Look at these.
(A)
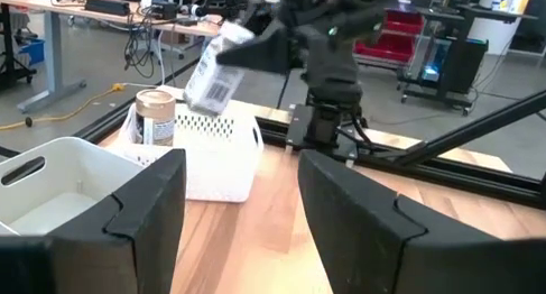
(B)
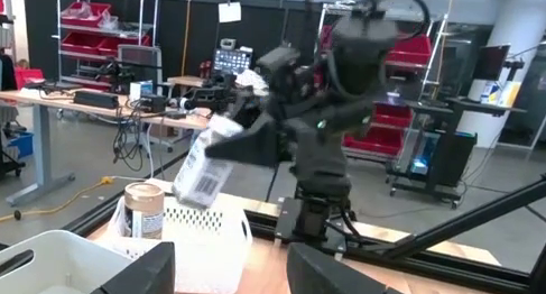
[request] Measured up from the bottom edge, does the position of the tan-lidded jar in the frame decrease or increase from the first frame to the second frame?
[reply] decrease
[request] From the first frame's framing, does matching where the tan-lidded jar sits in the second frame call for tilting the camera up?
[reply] yes
